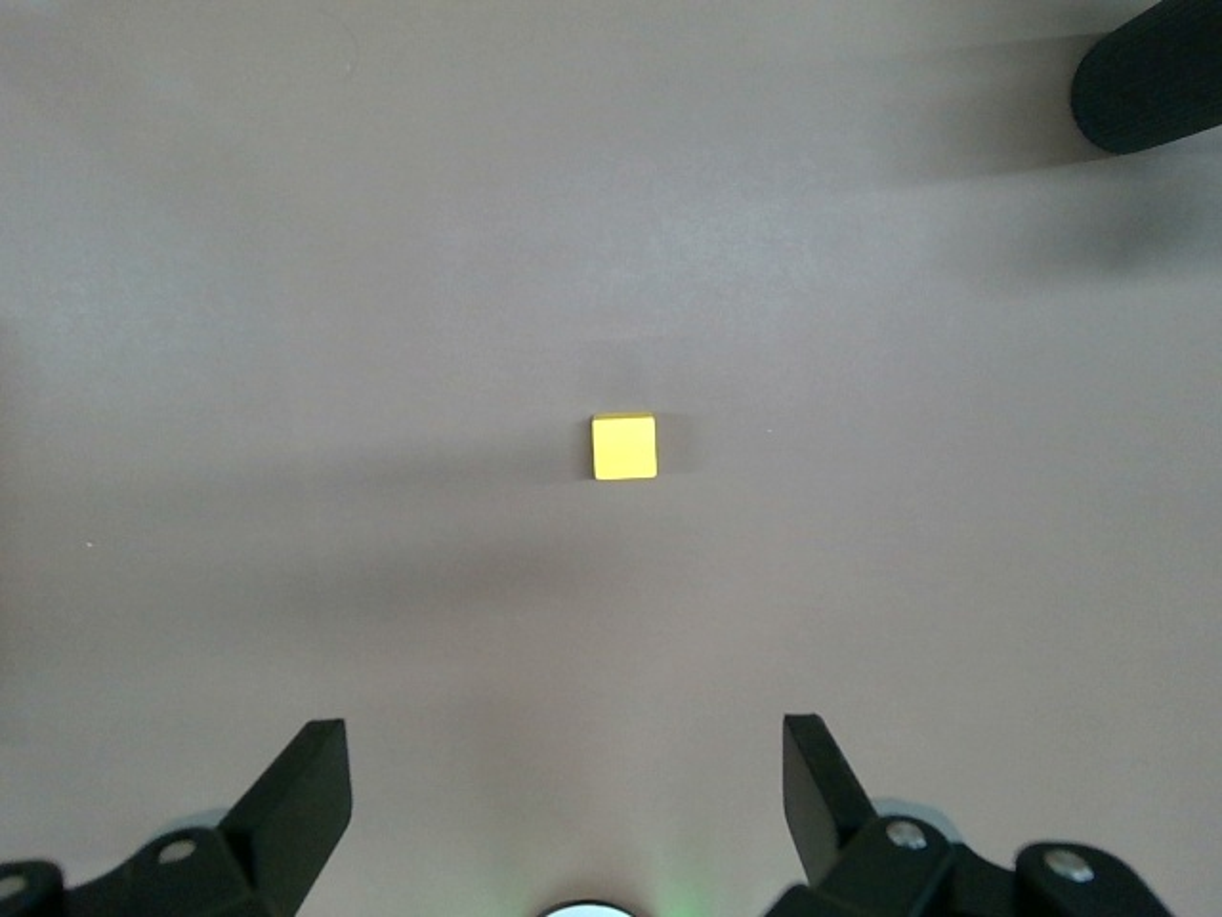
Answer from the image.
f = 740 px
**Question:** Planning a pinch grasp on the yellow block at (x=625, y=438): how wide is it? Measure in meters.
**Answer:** 0.052 m, roughly.

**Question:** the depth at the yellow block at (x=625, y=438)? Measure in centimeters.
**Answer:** 60.8 cm, roughly.

